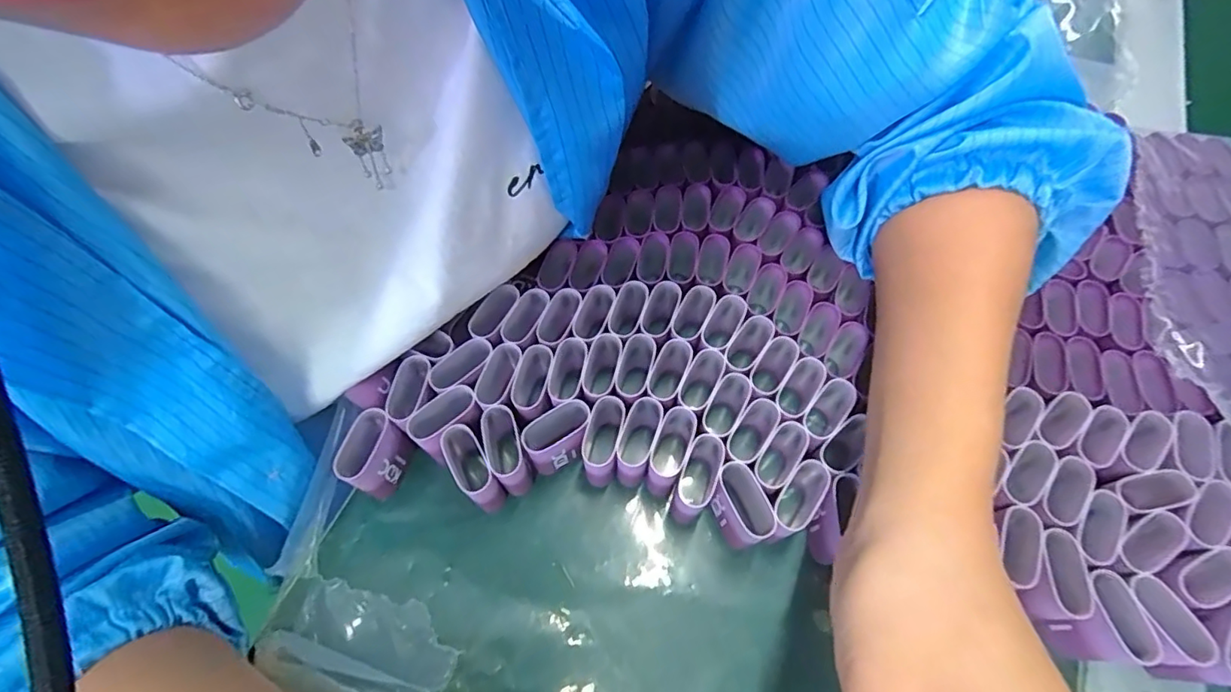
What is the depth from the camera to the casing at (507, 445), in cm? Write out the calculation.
Edges: (490, 407), (519, 495)
True span across the line of sight ~ 4.7 cm
Span in pixels = sqrt((519 - 490)**2 + (495 - 407)**2) = 93 px
Focal length ~ 550 px
Depth = focal length * true span / span in pixels = 550 * 4.7 / 93 = 27.8 cm
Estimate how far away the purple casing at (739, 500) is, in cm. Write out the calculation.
Edges: (726, 463), (762, 542)
True span across the line of sight ~ 4.1 cm
Span in pixels = sqrt((762 - 726)**2 + (542 - 463)**2) = 87 px
Depth = focal length * true span / span in pixels = 550 * 4.1 / 87 = 25.9 cm
